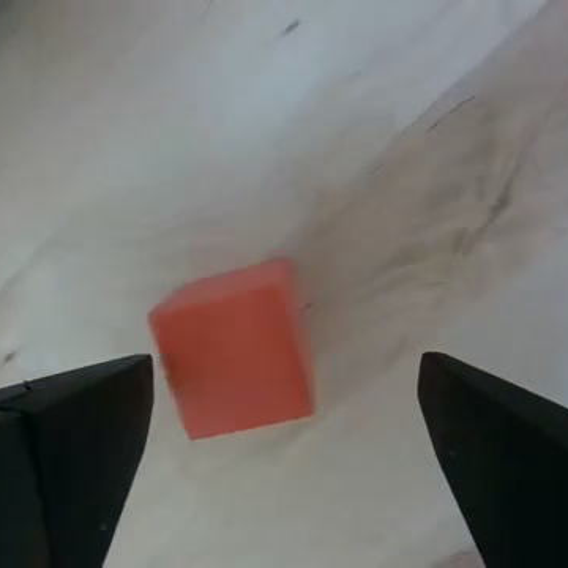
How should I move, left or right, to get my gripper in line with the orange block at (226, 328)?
left
